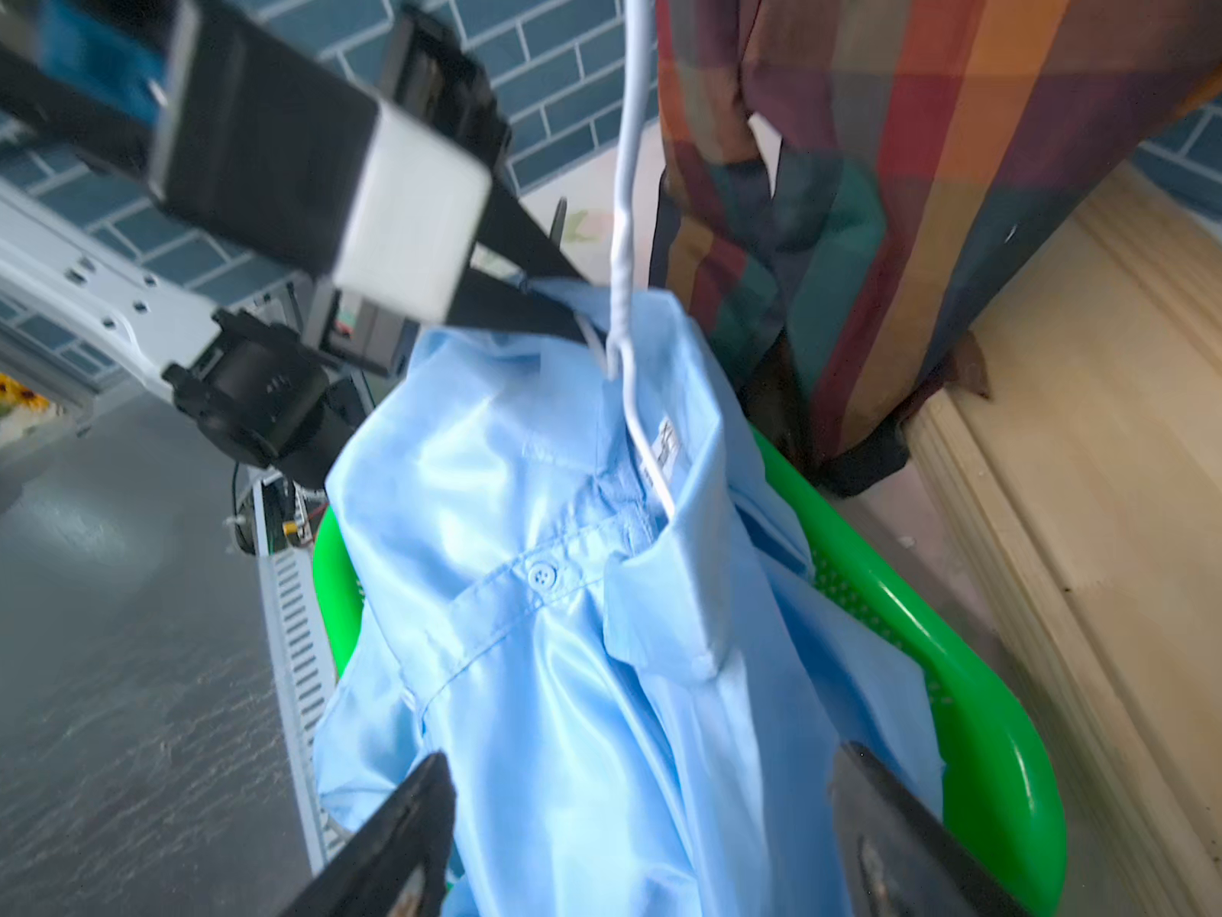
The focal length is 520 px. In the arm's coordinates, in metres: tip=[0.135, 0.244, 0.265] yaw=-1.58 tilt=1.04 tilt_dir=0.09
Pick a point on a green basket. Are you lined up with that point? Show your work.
Green basket: pixel (1003, 807)
Spot straight below the gripper: (681, 796)
Gap right in the image: about 0.128 m
Gap up in the image: about 0.000 m
Image right, in the arm's axes = (cos(yaw), sin(yaw)) = (cos(-1.58), sin(-1.58)) = (-0.009, -1.000)
Image up, in the arm's axes = (-sin(yaw), cos(yaw)) = (1.000, -0.009)
Move = gap right * image right + gap up * image up = 0.128 * (-0.009, -1.000) + 0.000 * (1.000, -0.009) = (-0.001, -0.128) m
New position = tip + move = (0.135, 0.244) + (-0.001, -0.128) = (0.134, 0.116) m
Length of the move = sqrt((-0.001)^2 + (-0.128)^2) = 0.128 m
Lined up (within 0.02 m)? 0.128 >= 0.02, so no
